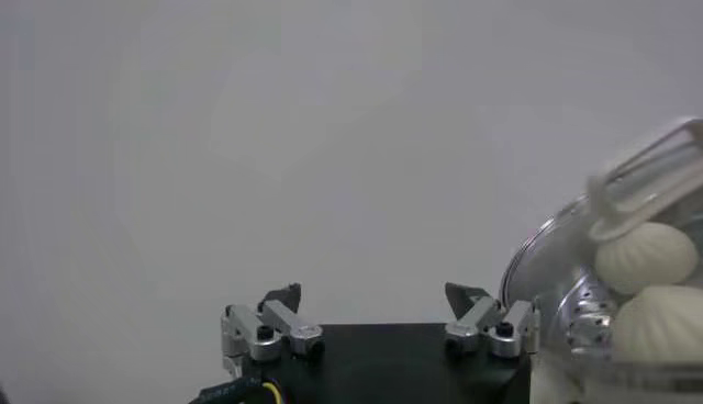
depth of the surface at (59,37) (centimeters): 63
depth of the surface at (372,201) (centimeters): 60
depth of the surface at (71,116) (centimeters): 63
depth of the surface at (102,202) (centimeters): 64
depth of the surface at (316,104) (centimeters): 59
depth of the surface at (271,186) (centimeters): 61
